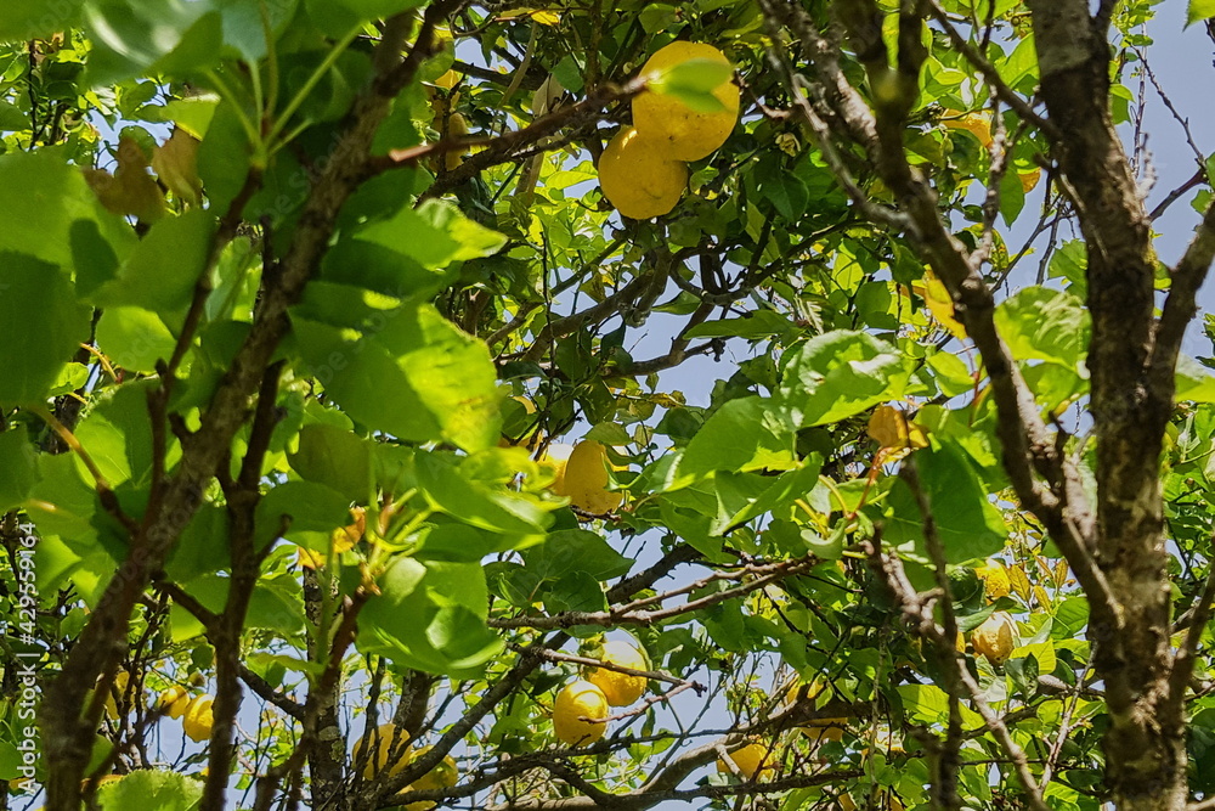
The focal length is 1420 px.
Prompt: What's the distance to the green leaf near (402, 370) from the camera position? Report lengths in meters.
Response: 0.503 meters

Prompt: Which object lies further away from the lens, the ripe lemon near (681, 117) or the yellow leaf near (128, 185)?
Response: the ripe lemon

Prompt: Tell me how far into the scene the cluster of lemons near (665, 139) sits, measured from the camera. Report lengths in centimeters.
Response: 92.7 centimeters

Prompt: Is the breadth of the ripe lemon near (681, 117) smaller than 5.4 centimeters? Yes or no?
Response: no

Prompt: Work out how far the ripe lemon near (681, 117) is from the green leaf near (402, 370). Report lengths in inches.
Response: 17.9 inches

